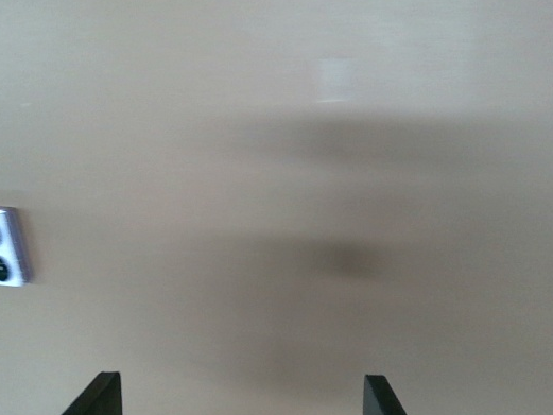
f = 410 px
Prompt: How far from the camera would you say the surface at (466,234) is (cm)?
Response: 31.5 centimetres

Prompt: Figure out whether the surface at (367,388) or the surface at (283,235) is nearer the camera.
Response: the surface at (367,388)

Prompt: distance from camera to the surface at (387,0) (cm)?
Response: 28.3 centimetres

Prompt: Give the 3D distance separating the surface at (466,234) and the surface at (367,388). Use cm.
Response: 21.2 centimetres

Prompt: Between the surface at (107,279) and the surface at (387,0), what's the distance (cm)?
Response: 35.0 centimetres

Prompt: What's the z-distance of the surface at (107,279) from the camera (cm)?
Response: 41.2 centimetres

Prompt: Compute the depth of the surface at (34,99) in camera coordinates. Use cm.
Response: 37.0 centimetres

